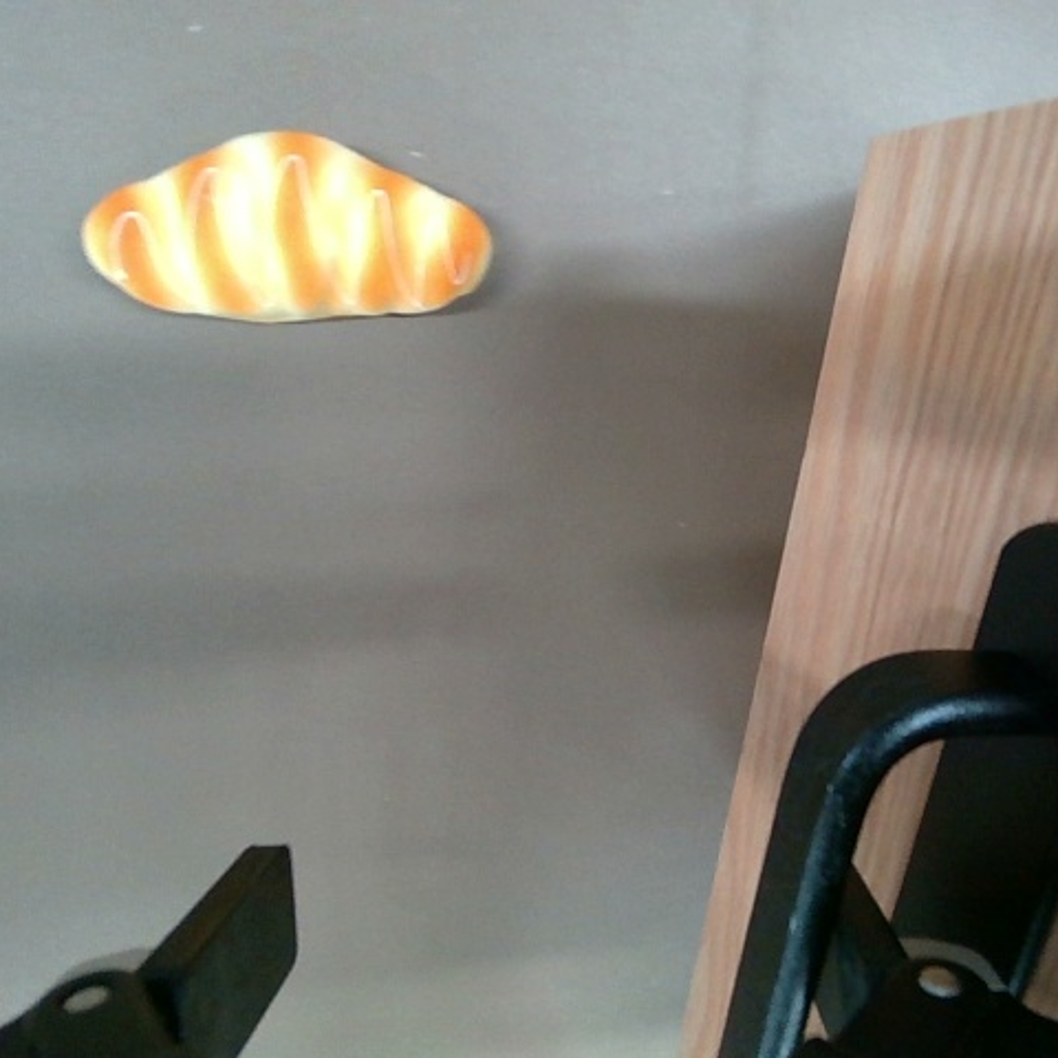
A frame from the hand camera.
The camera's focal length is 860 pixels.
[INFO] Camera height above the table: 355 mm
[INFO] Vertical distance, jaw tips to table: 220 mm
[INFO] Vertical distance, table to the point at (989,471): 216 mm
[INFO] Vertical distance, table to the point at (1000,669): 247 mm
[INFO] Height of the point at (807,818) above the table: 254 mm
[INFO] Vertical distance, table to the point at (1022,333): 212 mm
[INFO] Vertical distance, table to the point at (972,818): 245 mm
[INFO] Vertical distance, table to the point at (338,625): 0 mm
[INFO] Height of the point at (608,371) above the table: 0 mm
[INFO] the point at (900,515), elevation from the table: 195 mm
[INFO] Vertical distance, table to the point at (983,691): 251 mm
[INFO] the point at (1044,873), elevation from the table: 262 mm
